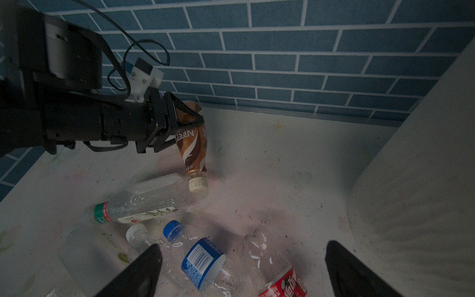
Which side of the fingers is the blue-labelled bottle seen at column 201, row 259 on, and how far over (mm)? 57 mm left.
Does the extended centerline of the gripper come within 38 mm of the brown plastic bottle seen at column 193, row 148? No.
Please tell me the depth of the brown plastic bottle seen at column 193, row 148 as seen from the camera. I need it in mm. 287 mm.
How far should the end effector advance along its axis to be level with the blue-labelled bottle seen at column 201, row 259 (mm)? 97 mm.
